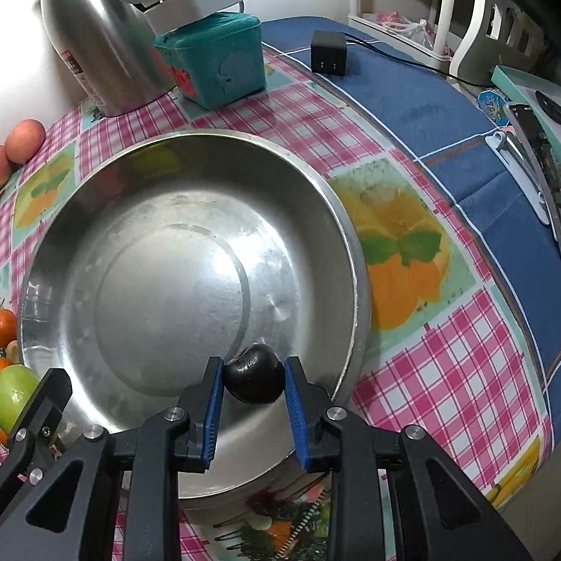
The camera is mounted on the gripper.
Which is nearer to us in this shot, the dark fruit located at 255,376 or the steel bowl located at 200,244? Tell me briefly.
I'd say the dark fruit.

